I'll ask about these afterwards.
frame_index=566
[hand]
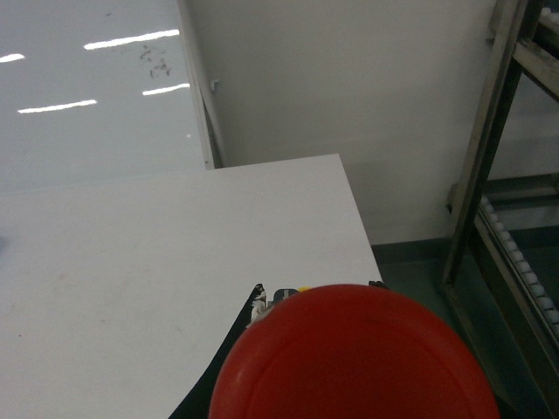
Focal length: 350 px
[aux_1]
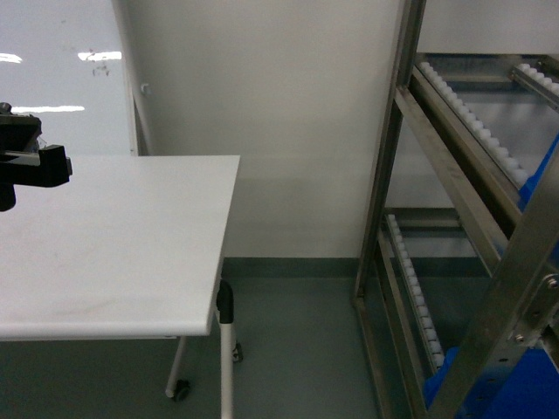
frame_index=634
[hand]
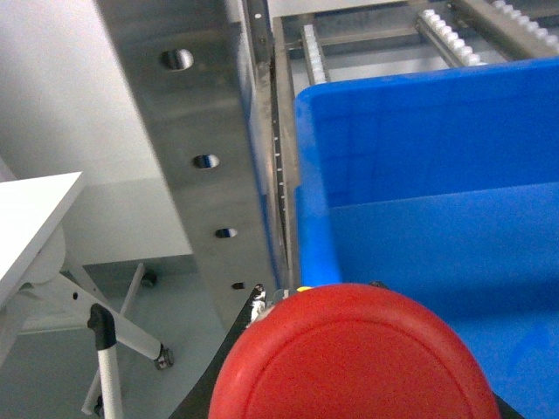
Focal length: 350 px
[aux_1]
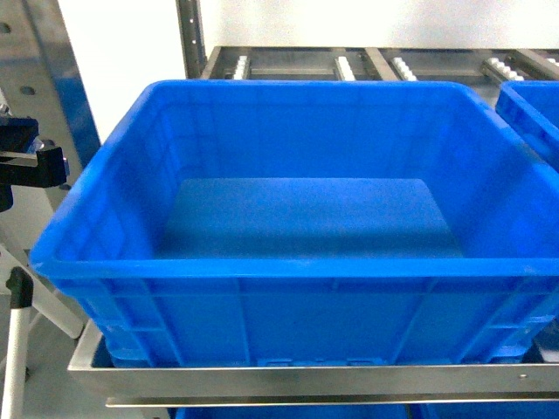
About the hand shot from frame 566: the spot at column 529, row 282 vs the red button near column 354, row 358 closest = red button near column 354, row 358
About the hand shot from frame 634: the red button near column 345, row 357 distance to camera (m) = 0.065
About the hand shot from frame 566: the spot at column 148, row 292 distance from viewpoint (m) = 0.463
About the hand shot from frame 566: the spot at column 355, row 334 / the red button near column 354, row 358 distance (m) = 0.005
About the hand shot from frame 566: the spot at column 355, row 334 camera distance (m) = 0.072
